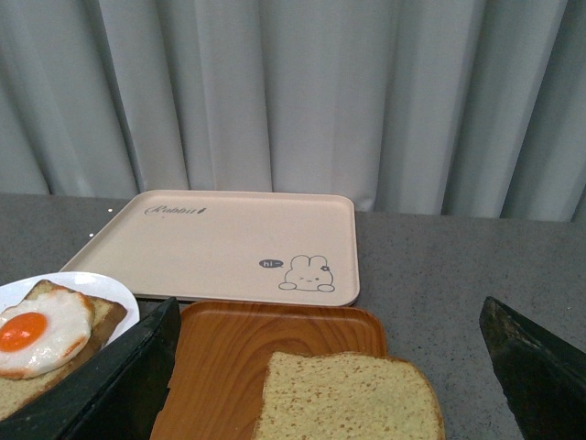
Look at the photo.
Question: Tell me how far into the scene the surface at <228, 132> sits, measured from the camera.
Answer: 56.7 centimetres or so.

Question: What's the depth of the surface at <353, 84> in this frame?
Answer: It's roughly 51.7 centimetres from the lens.

Question: Work out which of the surface at <213, 228> and the surface at <146, 329> is closer to the camera.
Answer: It looks like the surface at <146, 329> is nearer.

Question: Estimate depth: the surface at <185, 236>.
Answer: The surface at <185, 236> sits about 55.4 centimetres away.

Question: Which is further off, the surface at <456, 346> or the surface at <318, 52>?
Answer: It's the surface at <318, 52>.

Question: How distant is the surface at <228, 132> from the surface at <185, 236>?
Answer: Somewhere around 17.3 centimetres.

